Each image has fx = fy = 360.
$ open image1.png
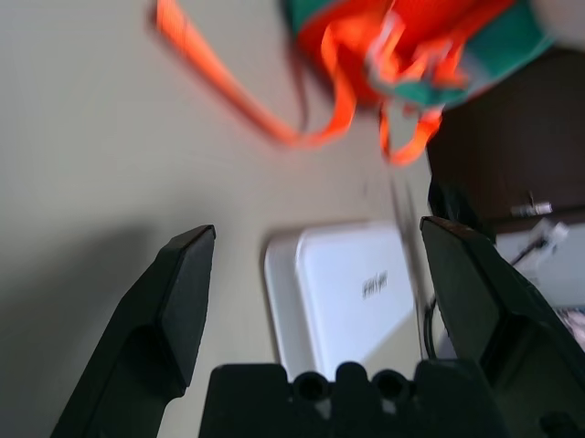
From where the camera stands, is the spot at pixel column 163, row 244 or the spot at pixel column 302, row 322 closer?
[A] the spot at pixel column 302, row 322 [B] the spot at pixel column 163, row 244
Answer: [B] the spot at pixel column 163, row 244
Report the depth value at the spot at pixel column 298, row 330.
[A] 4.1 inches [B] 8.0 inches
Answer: [B] 8.0 inches
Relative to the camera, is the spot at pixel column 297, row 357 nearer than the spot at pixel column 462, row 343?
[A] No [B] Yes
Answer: [A] No
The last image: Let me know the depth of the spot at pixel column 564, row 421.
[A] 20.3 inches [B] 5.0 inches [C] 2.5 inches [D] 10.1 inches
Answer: [C] 2.5 inches
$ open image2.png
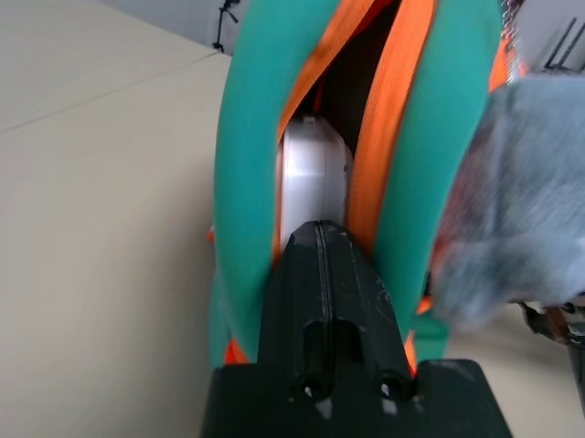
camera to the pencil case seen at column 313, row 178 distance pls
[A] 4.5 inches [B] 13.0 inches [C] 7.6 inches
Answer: [A] 4.5 inches
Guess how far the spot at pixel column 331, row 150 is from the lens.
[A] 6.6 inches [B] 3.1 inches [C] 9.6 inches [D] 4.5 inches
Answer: [D] 4.5 inches
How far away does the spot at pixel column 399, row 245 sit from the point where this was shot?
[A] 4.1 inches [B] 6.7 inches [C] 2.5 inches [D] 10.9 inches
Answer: [A] 4.1 inches
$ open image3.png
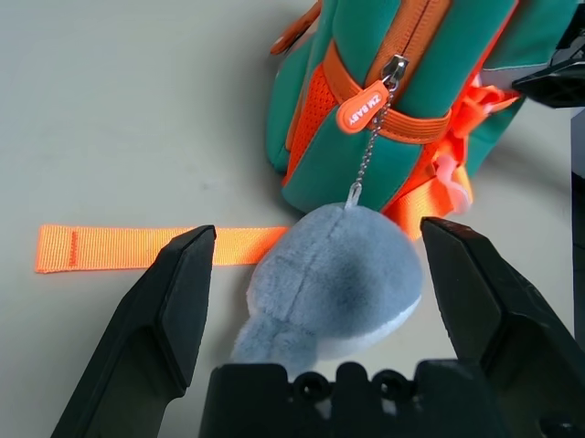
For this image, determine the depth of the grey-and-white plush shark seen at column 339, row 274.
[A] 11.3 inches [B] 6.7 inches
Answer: [B] 6.7 inches
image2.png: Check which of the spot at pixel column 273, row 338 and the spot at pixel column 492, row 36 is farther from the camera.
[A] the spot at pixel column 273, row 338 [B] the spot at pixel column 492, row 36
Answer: [B] the spot at pixel column 492, row 36
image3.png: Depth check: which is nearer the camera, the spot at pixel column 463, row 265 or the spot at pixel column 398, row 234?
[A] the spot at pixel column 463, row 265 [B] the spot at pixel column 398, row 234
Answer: [A] the spot at pixel column 463, row 265
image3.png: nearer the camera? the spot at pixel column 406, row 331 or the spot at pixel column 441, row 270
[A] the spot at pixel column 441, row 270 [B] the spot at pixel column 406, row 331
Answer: [A] the spot at pixel column 441, row 270
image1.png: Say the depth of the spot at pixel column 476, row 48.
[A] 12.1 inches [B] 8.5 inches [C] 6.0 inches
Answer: [A] 12.1 inches
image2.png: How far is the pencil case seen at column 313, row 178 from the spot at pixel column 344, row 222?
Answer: 0.7 inches
